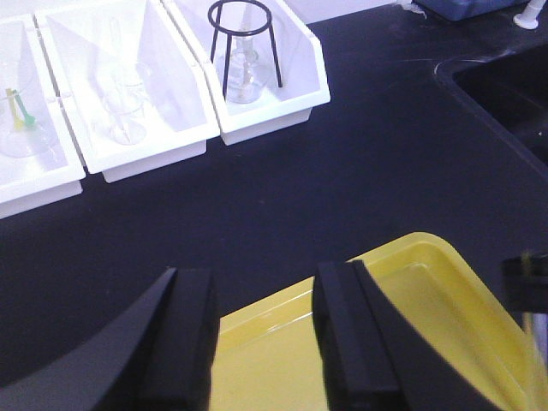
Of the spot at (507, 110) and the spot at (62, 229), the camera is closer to the spot at (62, 229).
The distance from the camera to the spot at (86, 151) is 46 centimetres.
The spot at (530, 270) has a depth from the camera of 29 centimetres.
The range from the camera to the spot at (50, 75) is 48 centimetres.
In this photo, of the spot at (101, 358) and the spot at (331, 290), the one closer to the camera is the spot at (101, 358).
